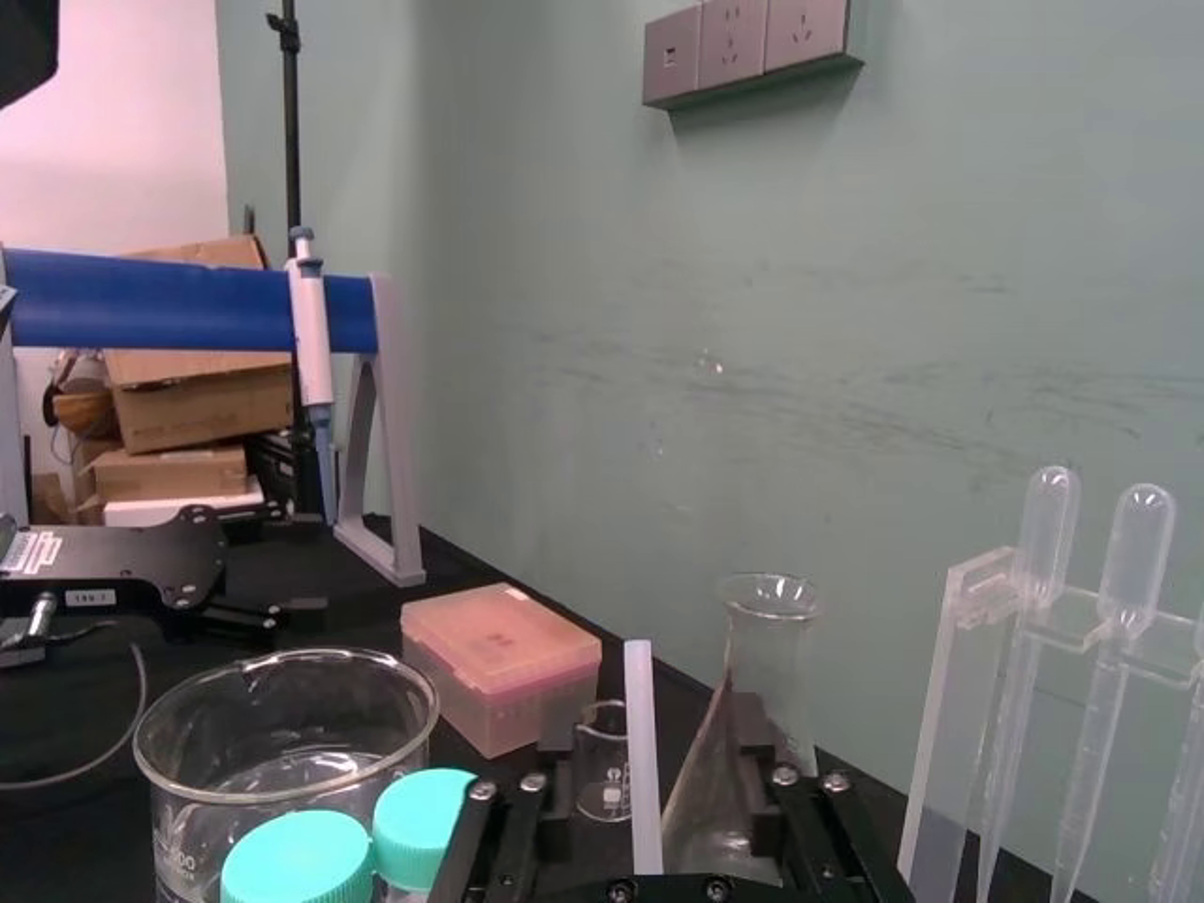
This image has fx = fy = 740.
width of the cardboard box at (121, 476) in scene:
10.1 cm
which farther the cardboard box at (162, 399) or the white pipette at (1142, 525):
The cardboard box
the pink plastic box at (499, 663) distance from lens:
42.7 cm
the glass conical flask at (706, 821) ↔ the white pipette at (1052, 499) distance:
18.4 cm
